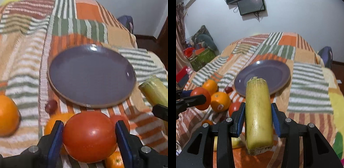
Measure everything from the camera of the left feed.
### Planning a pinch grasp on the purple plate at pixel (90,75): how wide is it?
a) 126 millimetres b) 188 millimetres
b)

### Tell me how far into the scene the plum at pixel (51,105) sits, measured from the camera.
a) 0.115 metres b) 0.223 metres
b)

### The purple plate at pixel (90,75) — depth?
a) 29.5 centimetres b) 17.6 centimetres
a)

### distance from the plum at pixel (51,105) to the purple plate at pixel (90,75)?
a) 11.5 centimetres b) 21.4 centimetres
a)

